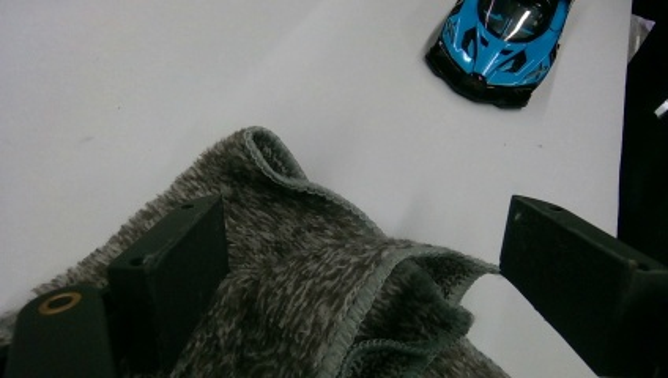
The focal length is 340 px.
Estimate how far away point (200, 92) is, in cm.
18.3
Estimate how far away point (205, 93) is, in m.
0.183
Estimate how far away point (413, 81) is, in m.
0.206
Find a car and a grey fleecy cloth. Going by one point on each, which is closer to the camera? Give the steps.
Car: pixel (492, 52), depth ≈ 19.5 cm
Grey fleecy cloth: pixel (337, 296), depth ≈ 9.8 cm
Compare the depths: 9.8 < 19.5
Closer to the camera: grey fleecy cloth
